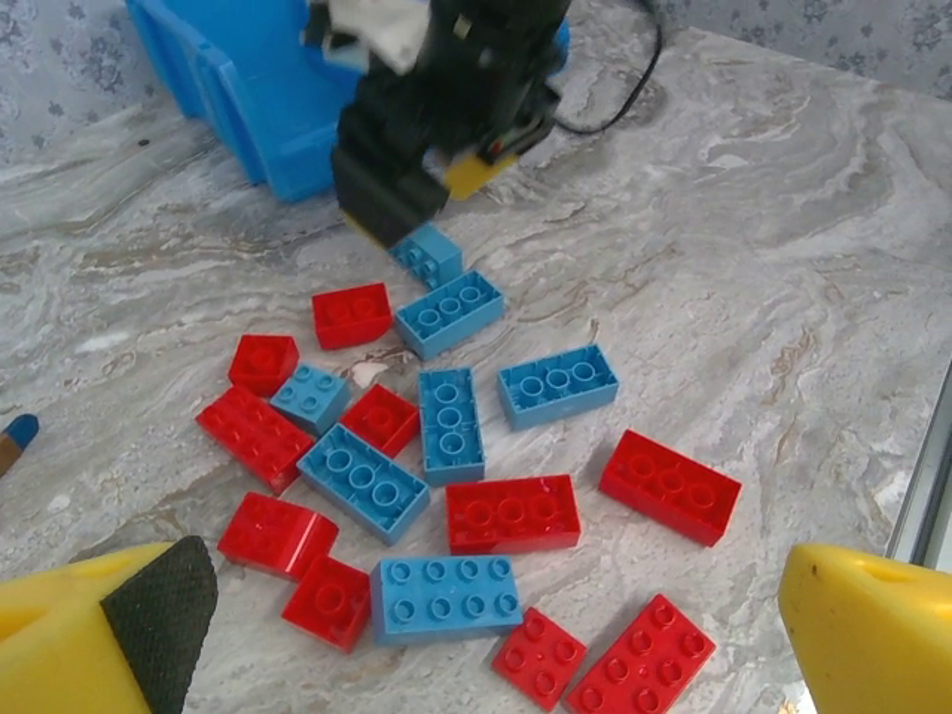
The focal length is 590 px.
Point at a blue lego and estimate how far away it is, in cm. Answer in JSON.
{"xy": [424, 598], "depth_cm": 24.9}
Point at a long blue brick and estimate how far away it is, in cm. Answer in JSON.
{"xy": [563, 386], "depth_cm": 33.3}
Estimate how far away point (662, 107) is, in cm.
55.6
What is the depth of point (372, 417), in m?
0.32
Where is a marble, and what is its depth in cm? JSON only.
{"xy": [748, 241], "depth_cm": 44.0}
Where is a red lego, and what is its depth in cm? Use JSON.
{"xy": [652, 479], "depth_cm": 30.2}
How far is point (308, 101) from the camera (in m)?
0.56
